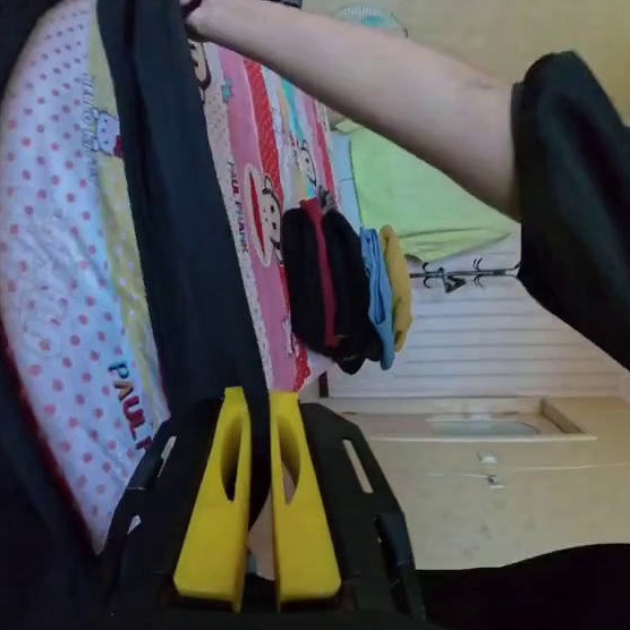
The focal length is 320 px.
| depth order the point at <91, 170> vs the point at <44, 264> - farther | point at <91, 170> |
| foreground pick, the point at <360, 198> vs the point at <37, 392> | point at <37, 392> |
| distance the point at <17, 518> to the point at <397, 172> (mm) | 2316 |
